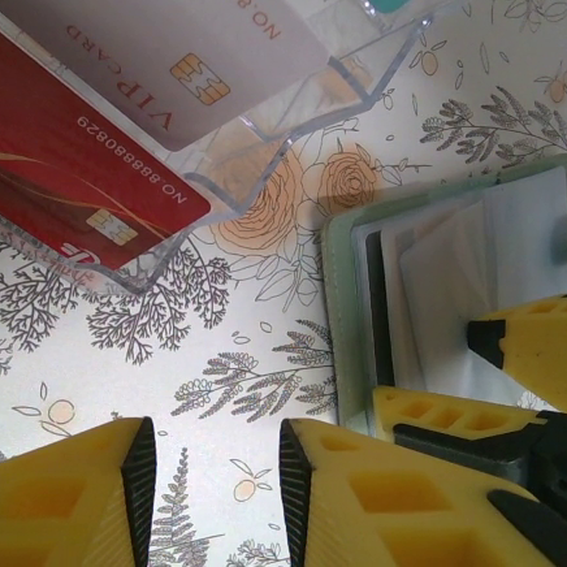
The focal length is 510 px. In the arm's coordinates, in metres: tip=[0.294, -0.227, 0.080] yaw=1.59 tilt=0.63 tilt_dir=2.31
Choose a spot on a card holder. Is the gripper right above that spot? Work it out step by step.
Card holder: pixel (438, 281)
Where the gripper would land: (111, 361)
Gap right in the picture ≈ 0.131 m
Gap up in the picture ≈ 0.016 m
Picture right, in the arm's axes = (cos(yaw), sin(yaw)) = (cos(1.59), sin(1.59)) = (-0.019, 1.000)
Picture up, in the arm's axes = (-sin(yaw), cos(yaw)) = (-1.000, -0.019)
Move = gap right × picture right + gap up × picture up = 0.131 × (-0.019, 1.000) + 0.016 × (-1.000, -0.019) = (-0.018, 0.131) m
Target = tip + move = (0.294, -0.227) + (-0.018, 0.131) = (0.276, -0.096) m
Length of the move = √((-0.018)² + 0.131²) = 0.132 m
Lined up (within 0.02 m)? 0.132 ≥ 0.02, so no
